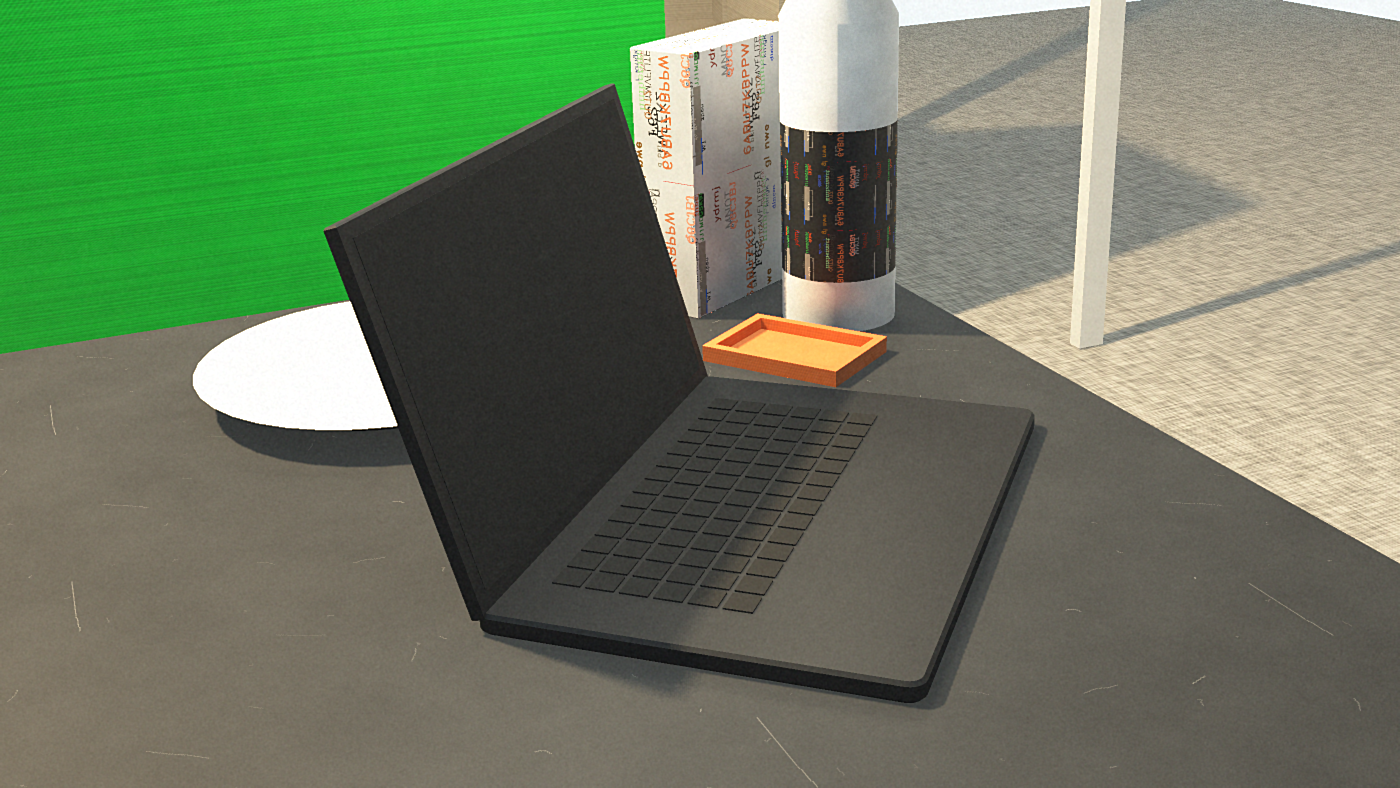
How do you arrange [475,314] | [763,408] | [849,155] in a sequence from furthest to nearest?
[849,155] → [763,408] → [475,314]

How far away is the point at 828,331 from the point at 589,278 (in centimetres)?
26.9

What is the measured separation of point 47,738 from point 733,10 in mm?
2397

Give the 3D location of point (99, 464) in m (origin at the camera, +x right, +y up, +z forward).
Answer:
(-0.389, -0.046, 1.028)

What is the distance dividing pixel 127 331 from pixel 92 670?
2.886 ft

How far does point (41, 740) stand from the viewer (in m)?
0.739

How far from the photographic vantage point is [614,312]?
0.994 meters

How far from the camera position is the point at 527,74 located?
1.679 m

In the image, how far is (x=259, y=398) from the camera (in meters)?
1.103

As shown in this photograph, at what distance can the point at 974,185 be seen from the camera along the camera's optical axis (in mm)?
4067

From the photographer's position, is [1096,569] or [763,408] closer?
[1096,569]

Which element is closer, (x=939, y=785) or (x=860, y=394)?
(x=939, y=785)

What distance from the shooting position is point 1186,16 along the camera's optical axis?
6339mm

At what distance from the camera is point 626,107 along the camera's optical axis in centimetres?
173.5

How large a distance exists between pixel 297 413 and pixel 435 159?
640 mm

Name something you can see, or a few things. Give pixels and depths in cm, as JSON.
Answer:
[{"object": "laptop", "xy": [647, 449], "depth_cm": 99.3}, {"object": "box", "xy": [713, 156], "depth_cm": 122.2}]

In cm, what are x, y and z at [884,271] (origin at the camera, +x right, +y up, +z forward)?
(14.0, 9.3, 120.8)

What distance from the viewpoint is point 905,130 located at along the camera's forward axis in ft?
15.290
